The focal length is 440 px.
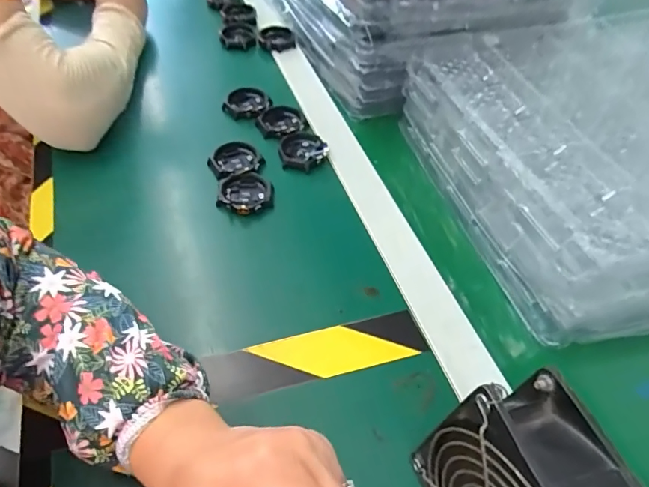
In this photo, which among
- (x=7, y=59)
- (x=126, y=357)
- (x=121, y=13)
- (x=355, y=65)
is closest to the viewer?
(x=126, y=357)

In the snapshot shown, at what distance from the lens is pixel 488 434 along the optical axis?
20.2cm

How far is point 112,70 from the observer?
48.3cm

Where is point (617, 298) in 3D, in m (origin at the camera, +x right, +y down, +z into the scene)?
(0.212, 0.043, 0.349)

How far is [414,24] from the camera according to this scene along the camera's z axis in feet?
1.649

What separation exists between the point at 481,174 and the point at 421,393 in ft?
0.657

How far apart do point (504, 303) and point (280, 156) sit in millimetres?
262

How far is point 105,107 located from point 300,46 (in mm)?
293

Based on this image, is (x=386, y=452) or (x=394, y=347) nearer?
(x=386, y=452)

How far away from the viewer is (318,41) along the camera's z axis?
2.017 ft

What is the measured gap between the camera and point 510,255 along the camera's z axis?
0.395m

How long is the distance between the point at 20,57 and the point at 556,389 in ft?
1.628

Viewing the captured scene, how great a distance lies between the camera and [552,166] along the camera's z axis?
0.417 metres

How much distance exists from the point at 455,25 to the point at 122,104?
15.15 inches

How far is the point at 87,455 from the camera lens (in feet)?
0.707

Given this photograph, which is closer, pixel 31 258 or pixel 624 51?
pixel 31 258

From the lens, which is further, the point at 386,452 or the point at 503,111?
the point at 503,111

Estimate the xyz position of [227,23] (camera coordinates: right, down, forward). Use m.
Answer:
(-0.149, -0.322, 0.684)

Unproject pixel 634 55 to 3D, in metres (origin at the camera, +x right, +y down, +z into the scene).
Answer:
(0.324, -0.194, 0.541)

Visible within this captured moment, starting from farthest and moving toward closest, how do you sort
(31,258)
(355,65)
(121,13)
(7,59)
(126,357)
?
1. (121,13)
2. (355,65)
3. (7,59)
4. (31,258)
5. (126,357)

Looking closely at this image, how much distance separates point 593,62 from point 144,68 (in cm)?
51.4

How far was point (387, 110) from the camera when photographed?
55.1 cm

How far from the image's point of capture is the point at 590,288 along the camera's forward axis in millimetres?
344
